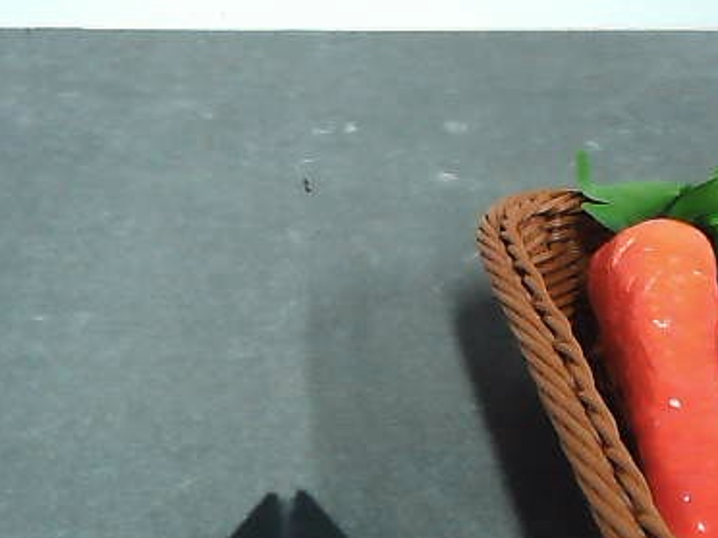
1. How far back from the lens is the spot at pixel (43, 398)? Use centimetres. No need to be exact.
Looks like 32 cm.
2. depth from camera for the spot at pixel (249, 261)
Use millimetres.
Looks like 407 mm.
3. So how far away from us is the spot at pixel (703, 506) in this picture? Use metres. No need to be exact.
It's roughly 0.24 m from the lens.
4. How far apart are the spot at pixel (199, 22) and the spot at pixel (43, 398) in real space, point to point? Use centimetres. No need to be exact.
Around 46 cm.
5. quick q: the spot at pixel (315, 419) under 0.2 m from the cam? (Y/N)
N
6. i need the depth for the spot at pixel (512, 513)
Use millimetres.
Roughly 281 mm from the viewpoint.
